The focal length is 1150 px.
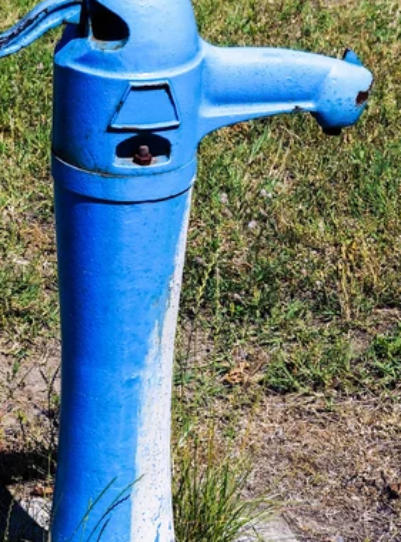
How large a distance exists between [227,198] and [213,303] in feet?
2.25

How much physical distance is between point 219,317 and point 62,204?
1.68 metres

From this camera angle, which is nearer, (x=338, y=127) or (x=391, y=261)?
(x=338, y=127)

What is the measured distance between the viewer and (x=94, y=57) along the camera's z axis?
1.98 metres

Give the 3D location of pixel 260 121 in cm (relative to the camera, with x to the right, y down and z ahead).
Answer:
(26, -65, 509)

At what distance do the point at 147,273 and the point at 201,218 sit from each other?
89.8 inches

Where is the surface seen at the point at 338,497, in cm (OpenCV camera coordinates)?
(39, 64, 322)

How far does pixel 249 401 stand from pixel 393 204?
131 centimetres

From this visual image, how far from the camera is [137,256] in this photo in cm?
213

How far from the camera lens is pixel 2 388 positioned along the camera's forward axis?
354cm

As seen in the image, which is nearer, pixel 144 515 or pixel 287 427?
pixel 144 515

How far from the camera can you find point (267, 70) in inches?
86.0

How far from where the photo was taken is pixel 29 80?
5210 mm

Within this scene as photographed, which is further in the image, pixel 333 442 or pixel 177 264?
pixel 333 442

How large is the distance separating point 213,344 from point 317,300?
0.44 meters

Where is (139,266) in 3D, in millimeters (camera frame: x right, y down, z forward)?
(-114, -9, 2144)

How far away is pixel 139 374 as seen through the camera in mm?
2247

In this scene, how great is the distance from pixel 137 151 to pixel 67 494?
0.77m

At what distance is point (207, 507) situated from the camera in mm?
2649

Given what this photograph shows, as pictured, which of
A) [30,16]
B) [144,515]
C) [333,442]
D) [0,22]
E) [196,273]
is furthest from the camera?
[0,22]

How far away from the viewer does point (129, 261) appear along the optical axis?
2134mm

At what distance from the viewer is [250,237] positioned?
434cm

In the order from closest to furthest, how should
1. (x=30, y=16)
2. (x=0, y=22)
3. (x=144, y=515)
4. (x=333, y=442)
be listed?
1. (x=30, y=16)
2. (x=144, y=515)
3. (x=333, y=442)
4. (x=0, y=22)
